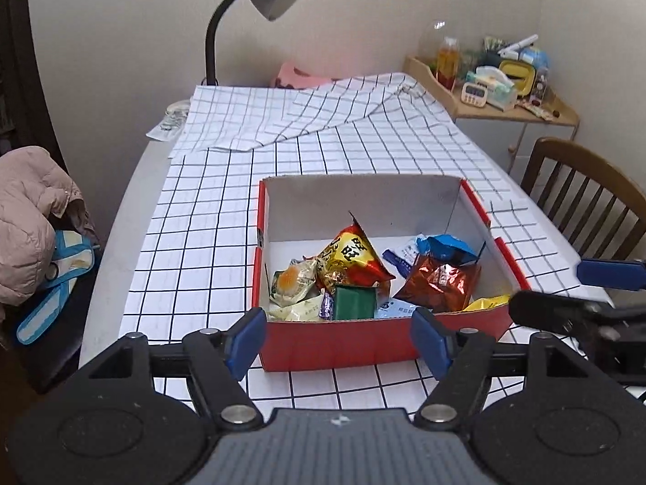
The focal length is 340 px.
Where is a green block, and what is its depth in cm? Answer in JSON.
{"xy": [354, 302], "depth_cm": 38.0}
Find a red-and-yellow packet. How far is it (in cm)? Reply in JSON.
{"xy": [354, 257], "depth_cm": 38.8}
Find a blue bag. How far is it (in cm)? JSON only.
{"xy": [445, 248], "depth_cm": 39.8}
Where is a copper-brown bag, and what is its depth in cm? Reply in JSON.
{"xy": [438, 282], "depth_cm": 38.3}
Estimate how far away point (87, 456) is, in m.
0.038
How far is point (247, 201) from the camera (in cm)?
55.8
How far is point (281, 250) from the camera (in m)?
0.479
